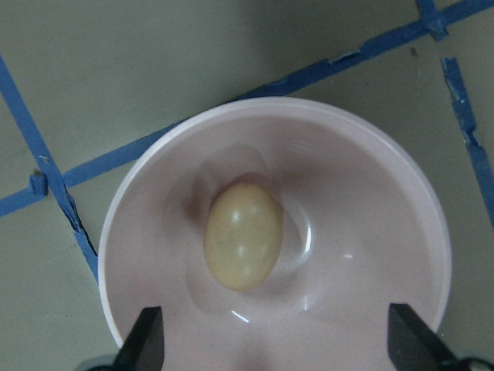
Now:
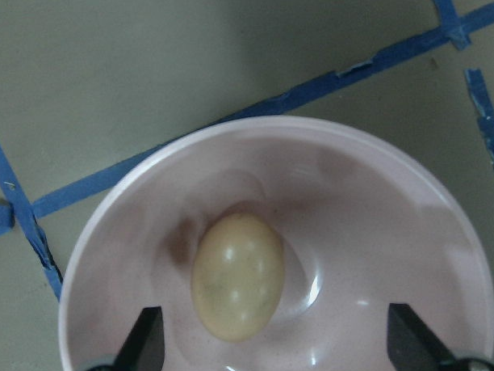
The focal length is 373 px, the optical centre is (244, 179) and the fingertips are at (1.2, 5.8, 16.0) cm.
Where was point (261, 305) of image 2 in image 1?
[263, 259]
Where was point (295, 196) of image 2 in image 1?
[292, 168]
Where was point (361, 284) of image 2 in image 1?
[347, 244]
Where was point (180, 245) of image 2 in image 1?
[193, 210]
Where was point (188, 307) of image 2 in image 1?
[200, 264]
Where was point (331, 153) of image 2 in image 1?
[322, 130]
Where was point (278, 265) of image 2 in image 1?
[277, 227]
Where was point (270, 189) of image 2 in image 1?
[270, 162]
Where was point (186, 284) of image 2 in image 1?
[198, 244]
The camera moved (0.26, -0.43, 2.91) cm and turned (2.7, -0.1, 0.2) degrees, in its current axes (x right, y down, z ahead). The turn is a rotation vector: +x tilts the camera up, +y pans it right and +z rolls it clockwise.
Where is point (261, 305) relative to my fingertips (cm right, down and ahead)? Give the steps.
Same point in image 1: (263, 259)
Lens distortion: small
Corrected for the turn = (263, 259) rotated by (-2.7, 0.1, -0.2) degrees = (264, 278)
Parallax in y = 278 - 305 = -27 px
Pixels from centre = 278 - 179 = 99 px
Depth = (focal length * move down - pixels from centre * move ahead) / parallax = (373 * (-0.43) - 99 * 2.91) / (-27) = (-160.39 - 288.09) / (-27) = -448.48 / (-27) = 16.6 cm
Right of the camera = (x - centre x) * depth / focal length = (261 - 244) * 16.6 / 373 = 0.8 cm
Down from the camera = (y - centre y) * depth / focal length = (305 - 179) * 16.6 / 373 = 5.6 cm
From the fingertips = (right, down, depth) - fingertips = (0.8, 5.6, 16.6) - (1.2, 5.8, 16.0) = (-0.4, -0.2, 0.6) cm
Is that point where the fingertips would close? maybe
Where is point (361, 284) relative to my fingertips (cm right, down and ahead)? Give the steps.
Same point in image 1: (347, 244)
Lens distortion: small
Corrected for the turn = (347, 244) rotated by (-2.7, 0.1, -0.2) degrees = (349, 262)
Parallax in y = 262 - 284 = -22 px
Pixels from centre = 262 - 179 = 83 px
Depth = (focal length * move down - pixels from centre * move ahead) / parallax = (373 * (-0.43) - 83 * 2.91) / (-22) = (-160.39 - 241.53) / (-22) = -401.92 / (-22) = 18.3 cm
Right of the camera = (x - centre x) * depth / focal length = (361 - 244) * 18.3 / 373 = 5.7 cm
Down from the camera = (y - centre y) * depth / focal length = (284 - 179) * 18.3 / 373 = 5.2 cm
From the fingertips = (right, down, depth) - fingertips = (5.7, 5.2, 18.3) - (1.2, 5.8, 16.0) = (4.5, -0.6, 2.3) cm
Is that point where the fingertips would close? no
